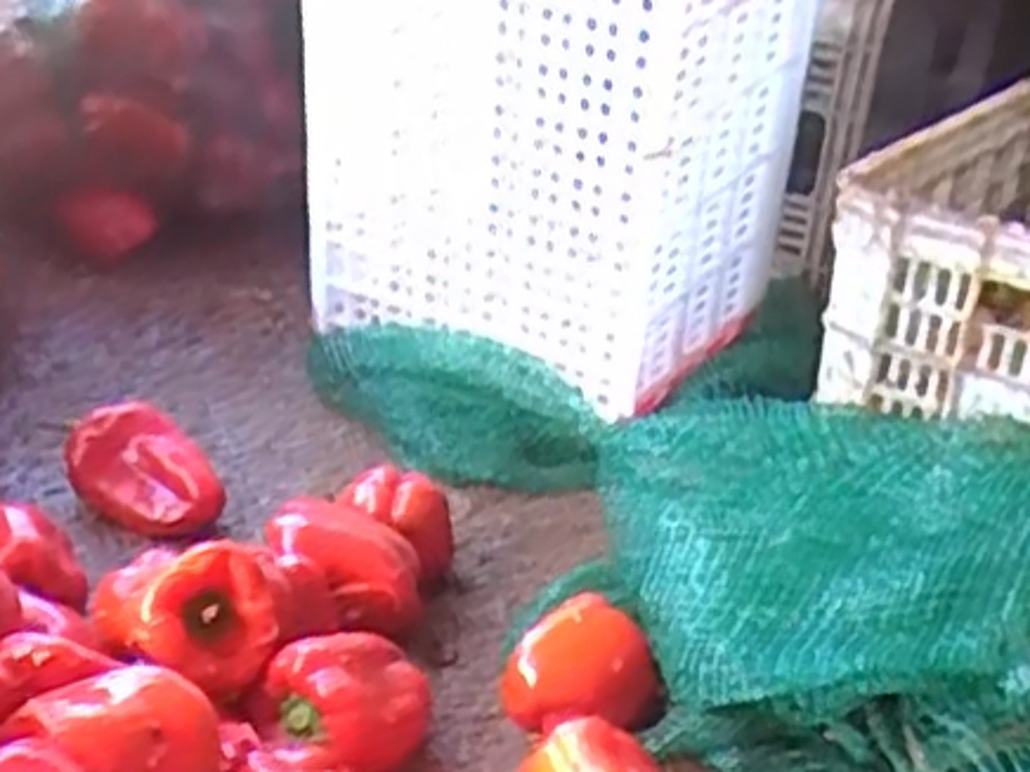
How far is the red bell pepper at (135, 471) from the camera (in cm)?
117.0
